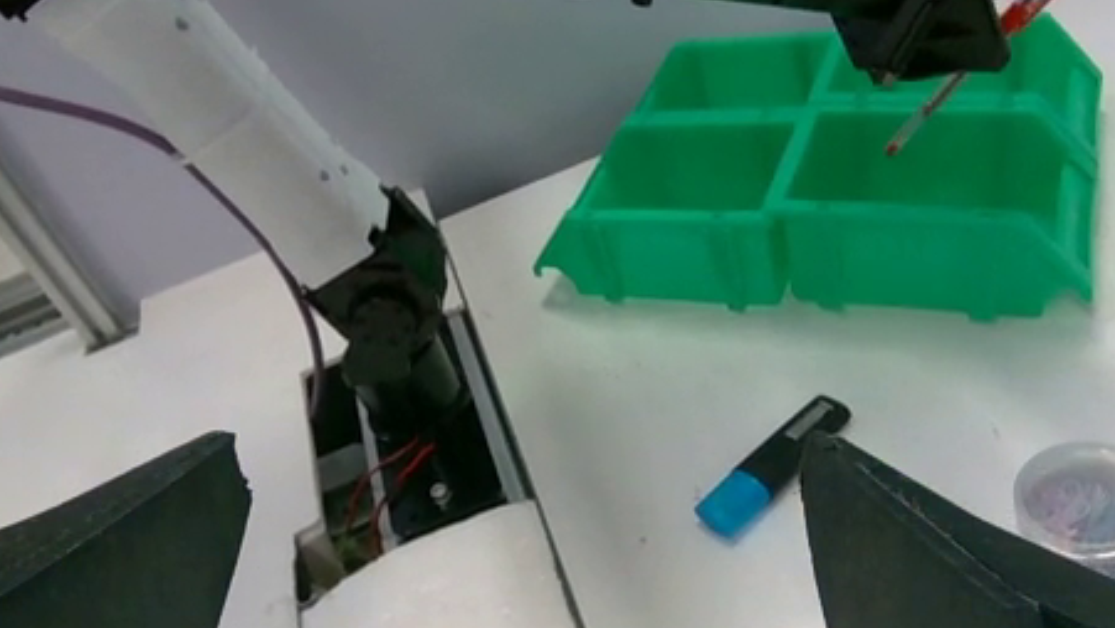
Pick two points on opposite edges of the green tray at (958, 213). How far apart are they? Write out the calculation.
Physical size ≈ 32.4 cm
Opposite edges: (606, 151), (1095, 171)
Size in pixels = sqrt((1095 - 606)^2 + (171 - 151)^2) = 489 px
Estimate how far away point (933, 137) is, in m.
0.614
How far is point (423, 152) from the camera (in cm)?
84.6
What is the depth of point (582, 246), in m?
0.651
